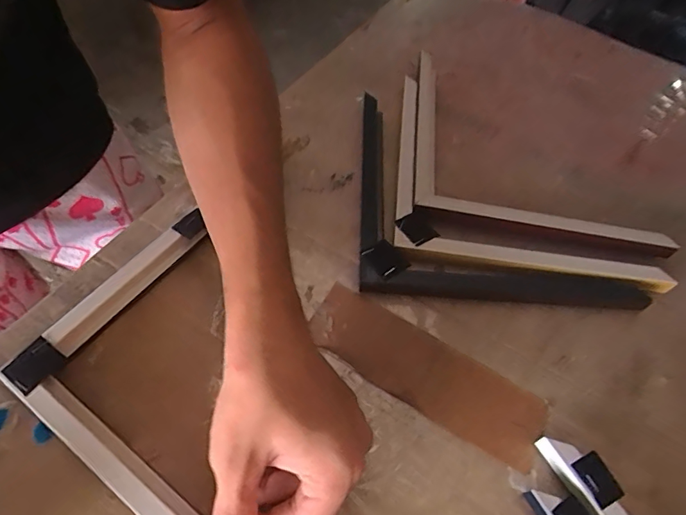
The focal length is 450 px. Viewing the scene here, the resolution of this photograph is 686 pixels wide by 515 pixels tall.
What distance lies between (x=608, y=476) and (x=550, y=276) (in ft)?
0.44

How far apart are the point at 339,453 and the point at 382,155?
26.2cm

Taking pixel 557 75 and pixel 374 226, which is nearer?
pixel 374 226

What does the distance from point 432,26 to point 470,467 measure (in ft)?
1.48

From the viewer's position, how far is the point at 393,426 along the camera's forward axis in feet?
0.91

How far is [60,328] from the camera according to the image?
28.2 centimetres

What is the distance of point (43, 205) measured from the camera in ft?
1.44

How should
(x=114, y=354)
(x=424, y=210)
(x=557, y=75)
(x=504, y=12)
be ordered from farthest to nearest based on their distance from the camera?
(x=504, y=12) > (x=557, y=75) > (x=424, y=210) > (x=114, y=354)

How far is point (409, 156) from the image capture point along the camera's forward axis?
37.9 cm

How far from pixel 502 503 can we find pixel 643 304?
0.17 metres

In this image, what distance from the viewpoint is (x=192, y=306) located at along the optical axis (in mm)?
321

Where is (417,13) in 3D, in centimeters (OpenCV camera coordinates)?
(8.7, -28.3, 52.5)

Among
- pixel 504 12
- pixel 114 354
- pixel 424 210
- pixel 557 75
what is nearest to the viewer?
pixel 114 354

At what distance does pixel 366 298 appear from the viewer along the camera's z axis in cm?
31.8

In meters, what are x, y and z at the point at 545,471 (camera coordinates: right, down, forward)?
(0.118, 0.125, 0.264)

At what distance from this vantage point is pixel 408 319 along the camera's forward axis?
1.032ft

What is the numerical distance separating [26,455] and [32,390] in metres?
0.04

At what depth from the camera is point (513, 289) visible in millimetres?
325

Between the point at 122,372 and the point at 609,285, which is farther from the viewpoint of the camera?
the point at 609,285

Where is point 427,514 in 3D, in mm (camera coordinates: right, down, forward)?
(49, 147, 258)

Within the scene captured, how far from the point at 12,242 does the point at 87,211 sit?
0.231ft

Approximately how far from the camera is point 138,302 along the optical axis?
31.5 cm

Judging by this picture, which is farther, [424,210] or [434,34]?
[434,34]
